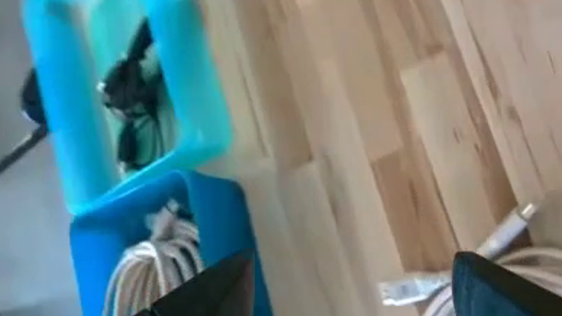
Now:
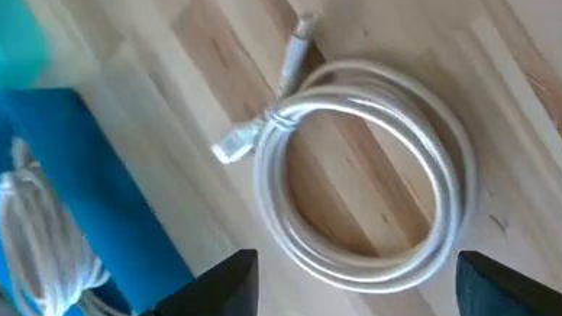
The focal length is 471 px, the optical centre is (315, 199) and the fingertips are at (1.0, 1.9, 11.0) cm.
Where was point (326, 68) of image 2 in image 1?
[533, 252]
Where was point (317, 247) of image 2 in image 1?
out of view
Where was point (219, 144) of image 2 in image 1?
[388, 284]
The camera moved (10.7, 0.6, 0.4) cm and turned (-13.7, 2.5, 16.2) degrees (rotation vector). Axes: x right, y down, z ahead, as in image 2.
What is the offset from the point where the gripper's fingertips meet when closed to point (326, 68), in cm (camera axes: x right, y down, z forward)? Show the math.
In image 1: (533, 252)
Lens distortion: small
Without the rotation = (533, 252) rotated by (13.7, -2.5, -16.2) degrees = (502, 80)
Shift in x = 502 - 326 = 176 px
Pixels from centre = 502 - 315 = 187 px
Depth = (focal length × move right - pixels from centre × move ahead) / shift = (471 × 10.7 - 187 × 0.4) / 176 = (5039.7 - 74.8) / 176 = 4964.9 / 176 = 28.2 cm
Right of the camera = (x - centre x) × depth / focal length = (326 - 315) × 28.2 / 471 = 0.7 cm
Down from the camera = (y - centre y) × depth / focal length = (68 - 199) × 28.2 / 471 = -7.8 cm
Offset = (right, down, depth) - fingertips = (0.7, -7.8, 28.2) - (1.0, 1.9, 11.0) = (-0.3, -9.7, 17.2) cm
If I closed now, would that point be between the fingertips? no
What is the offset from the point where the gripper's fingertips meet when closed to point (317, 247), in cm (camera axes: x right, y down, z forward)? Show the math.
In image 1: out of view, so can't triangulate
Estimated depth ≈ 32.5 cm
Right of the camera = (x - centre x) × depth / focal length = (317 - 315) × 32.5 / 471 = 0.1 cm
Down from the camera = (y - centre y) × depth / focal length = (247 - 199) × 32.5 / 471 = 3.3 cm
Offset = (right, down, depth) - fingertips = (0.1, 3.3, 32.5) - (1.0, 1.9, 11.0) = (-0.9, 1.4, 21.5) cm
If I closed now, would that point be between the fingertips? no
